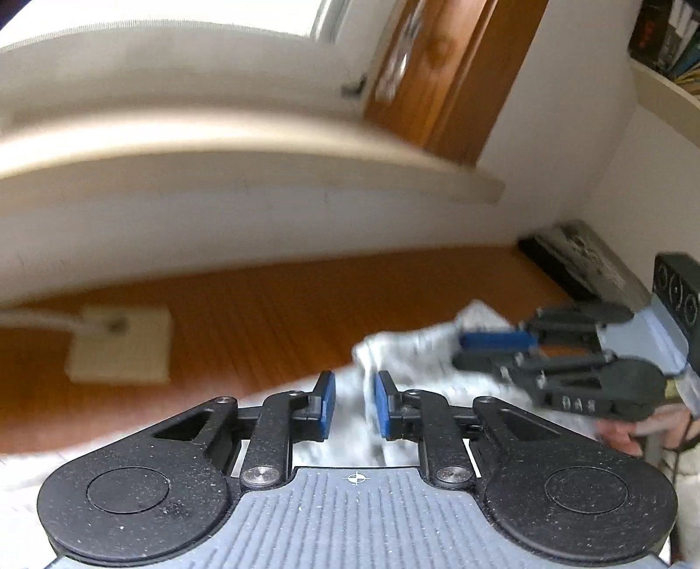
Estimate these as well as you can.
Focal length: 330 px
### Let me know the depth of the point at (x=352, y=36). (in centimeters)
24.7

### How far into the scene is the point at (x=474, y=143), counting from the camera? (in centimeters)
28.2

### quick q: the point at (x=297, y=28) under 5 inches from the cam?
no

